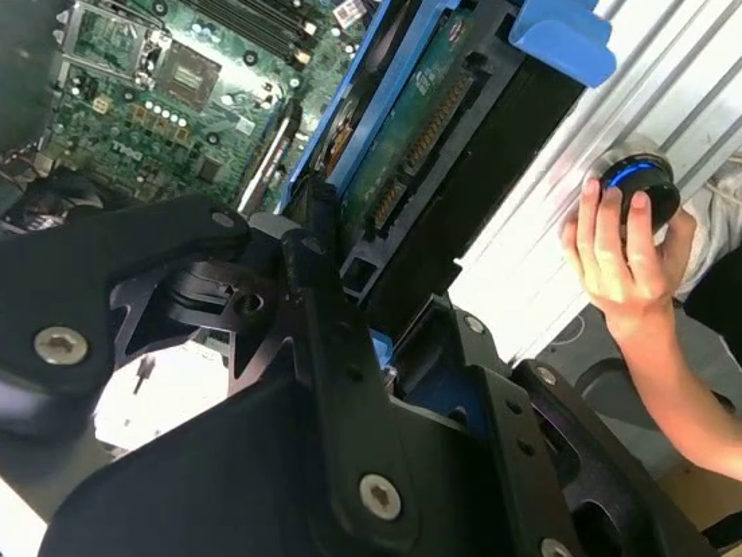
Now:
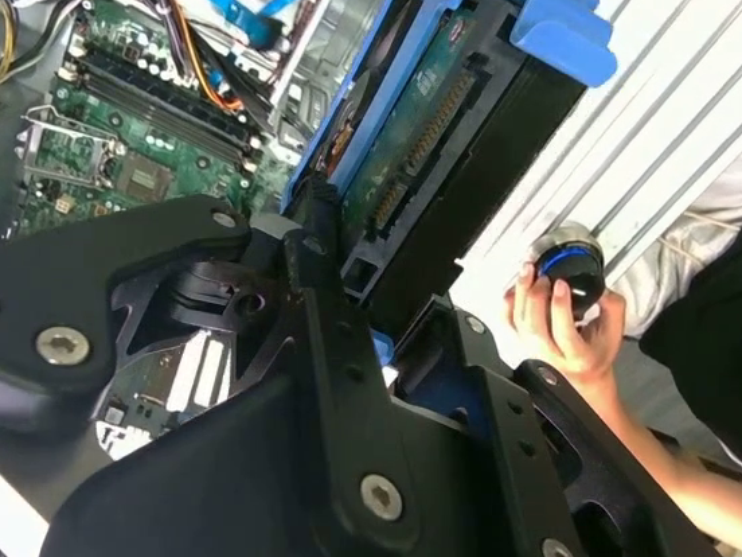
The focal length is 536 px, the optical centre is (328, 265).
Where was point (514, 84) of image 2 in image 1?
moved
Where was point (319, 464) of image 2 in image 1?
on the gripper
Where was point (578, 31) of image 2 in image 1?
moved
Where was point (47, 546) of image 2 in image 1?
on the gripper
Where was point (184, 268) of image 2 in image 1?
on the gripper
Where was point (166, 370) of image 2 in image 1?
hidden
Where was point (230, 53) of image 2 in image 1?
out of view
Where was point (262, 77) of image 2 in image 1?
out of view
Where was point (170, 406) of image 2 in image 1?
hidden
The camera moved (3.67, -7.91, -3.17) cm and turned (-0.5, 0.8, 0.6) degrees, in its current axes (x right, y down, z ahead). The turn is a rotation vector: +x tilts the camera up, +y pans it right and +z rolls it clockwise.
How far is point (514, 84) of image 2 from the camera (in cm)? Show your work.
In image 1: it moved, so can't triangulate
Estimated depth: about 10.3 cm
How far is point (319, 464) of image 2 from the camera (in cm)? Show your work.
In image 1: it moves with the camera, so can't triangulate
Estimated depth: about 6.5 cm
